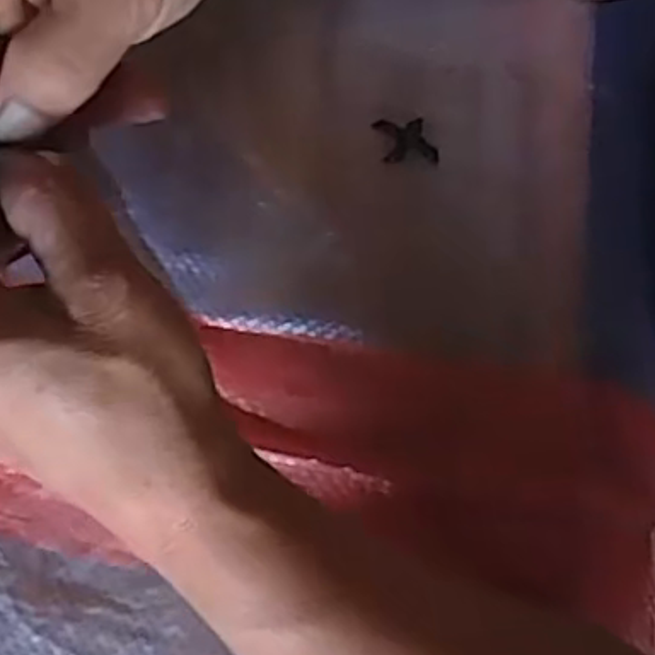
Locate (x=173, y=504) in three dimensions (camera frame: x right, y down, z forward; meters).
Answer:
(-0.042, 0.047, 0.259)

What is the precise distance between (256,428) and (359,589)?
9.8 cm

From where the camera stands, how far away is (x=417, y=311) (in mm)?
365

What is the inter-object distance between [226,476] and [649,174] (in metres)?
0.304

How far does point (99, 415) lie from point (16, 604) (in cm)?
13.2

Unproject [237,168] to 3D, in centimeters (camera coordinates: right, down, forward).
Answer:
(-3.5, -6.1, 36.5)

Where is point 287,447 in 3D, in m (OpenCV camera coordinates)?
(-0.015, 0.044, 0.355)

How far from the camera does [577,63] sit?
1.272 ft

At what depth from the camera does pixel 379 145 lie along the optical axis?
1.224ft

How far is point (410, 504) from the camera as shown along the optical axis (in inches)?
13.74

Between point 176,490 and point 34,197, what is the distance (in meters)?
0.088

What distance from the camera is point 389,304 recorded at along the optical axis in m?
0.364

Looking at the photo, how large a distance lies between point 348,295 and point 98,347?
0.440 ft

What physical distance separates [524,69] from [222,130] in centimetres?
12.3

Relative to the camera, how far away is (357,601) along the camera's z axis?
0.269m

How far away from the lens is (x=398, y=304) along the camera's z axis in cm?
36.4

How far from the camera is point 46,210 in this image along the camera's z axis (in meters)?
0.255

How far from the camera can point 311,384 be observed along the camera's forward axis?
36.0 centimetres
